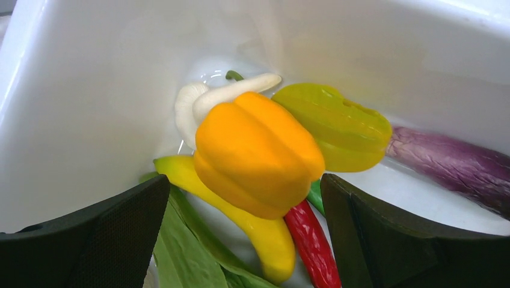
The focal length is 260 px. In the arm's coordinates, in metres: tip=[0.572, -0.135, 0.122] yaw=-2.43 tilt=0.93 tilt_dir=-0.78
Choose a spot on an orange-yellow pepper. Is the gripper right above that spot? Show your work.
Orange-yellow pepper: at (259, 160)
Going straight down, the gripper lands at: (247, 178)
Gap right in the picture: about 0.007 m
Gap up in the picture: about 0.011 m
Picture right, in the arm's axes = (cos(yaw), sin(yaw)) = (cos(-2.43), sin(-2.43)) = (-0.757, -0.653)
Picture up, in the arm's axes = (-sin(yaw), cos(yaw)) = (0.653, -0.757)
Move = gap right * picture right + gap up * picture up = 0.007 * (-0.757, -0.653) + 0.011 * (0.653, -0.757) = (0.002, -0.013) m
New position = tip + move = (0.572, -0.135) + (0.002, -0.013) = (0.574, -0.148) m
Length of the move = sqrt(0.002^2 + (-0.013)^2) = 0.013 m
Lined up (within 0.02 m)? 0.013 < 0.02, so yes
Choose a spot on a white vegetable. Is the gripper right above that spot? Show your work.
White vegetable: at (263, 82)
Going straight down, the gripper lands at: (247, 178)
Gap right in the picture: about 0.006 m
Gap up in the picture: about 0.076 m
Picture right, in the arm's axes = (cos(yaw), sin(yaw)) = (cos(-2.43), sin(-2.43)) = (-0.757, -0.653)
Picture up, in the arm's axes = (-sin(yaw), cos(yaw)) = (0.653, -0.757)
Move = gap right * picture right + gap up * picture up = 0.006 * (-0.757, -0.653) + 0.076 * (0.653, -0.757) = (0.045, -0.061) m
New position = tip + move = (0.572, -0.135) + (0.045, -0.061) = (0.617, -0.196) m
Length of the move = sqrt(0.045^2 + (-0.061)^2) = 0.076 m
Lined up (within 0.02 m)? 0.076 >= 0.02, so no
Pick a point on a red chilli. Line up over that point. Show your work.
Red chilli: at (310, 241)
Going straight down, the gripper lands at: (247, 178)
Gap right in the picture: about 0.043 m
Gap up in the picture: about -0.057 m
Picture right, in the arm's axes = (cos(yaw), sin(yaw)) = (cos(-2.43), sin(-2.43)) = (-0.757, -0.653)
Picture up, in the arm's axes = (-sin(yaw), cos(yaw)) = (0.653, -0.757)
Move = gap right * picture right + gap up * picture up = 0.043 * (-0.757, -0.653) + (-0.057) * (0.653, -0.757) = (-0.070, 0.015) m
New position = tip + move = (0.572, -0.135) + (-0.070, 0.015) = (0.502, -0.120) m
Length of the move = sqrt((-0.070)^2 + 0.015^2) = 0.072 m
Already lined up (within 0.02 m)? 0.072 >= 0.02, so no
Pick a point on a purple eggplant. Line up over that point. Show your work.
Purple eggplant: at (466, 167)
Going straight down, the gripper lands at: (247, 178)
Gap right in the picture: about 0.158 m
Gap up in the picture: about 0.005 m
Picture right, in the arm's axes = (cos(yaw), sin(yaw)) = (cos(-2.43), sin(-2.43)) = (-0.757, -0.653)
Picture up, in the arm's axes = (-sin(yaw), cos(yaw)) = (0.653, -0.757)
Move = gap right * picture right + gap up * picture up = 0.158 * (-0.757, -0.653) + 0.005 * (0.653, -0.757) = (-0.116, -0.107) m
New position = tip + move = (0.572, -0.135) + (-0.116, -0.107) = (0.456, -0.242) m
Length of the move = sqrt((-0.116)^2 + (-0.107)^2) = 0.158 m
Already lined up (within 0.02 m)? 0.158 >= 0.02, so no
